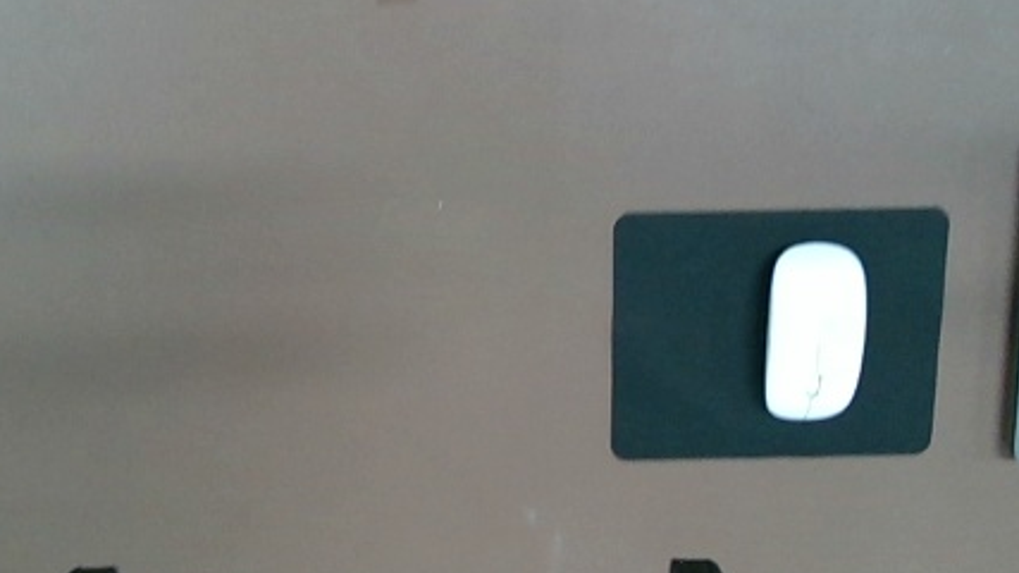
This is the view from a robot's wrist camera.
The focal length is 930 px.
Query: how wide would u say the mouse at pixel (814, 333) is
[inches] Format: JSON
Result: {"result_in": 2.4}
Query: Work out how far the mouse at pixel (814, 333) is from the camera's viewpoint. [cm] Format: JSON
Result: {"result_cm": 55.9}
